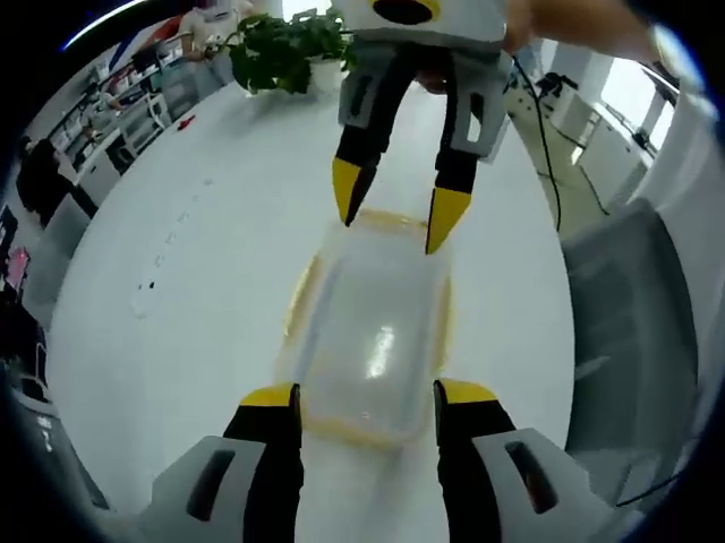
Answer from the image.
Depth to point [496, 318], please.
A: 0.342 m
B: 0.165 m
C: 0.493 m
D: 0.237 m
D
Tell me how far into the scene point [211, 429] sits, measured from the camera.
A: 0.177 m
B: 0.268 m
A
Check which of point [486, 310] and point [433, 424] is farther from the camera.
A: point [486, 310]
B: point [433, 424]
A
What's the spatial distance between point [433, 424] and point [486, 310]?
A: 0.068 m
B: 0.135 m
B
How far is point [513, 252] from where the picture was taken?
A: 0.075 m
B: 0.116 m
C: 0.179 m
D: 0.278 m
D
camera to point [167, 309] distance pls
A: 0.136 m
B: 0.239 m
B
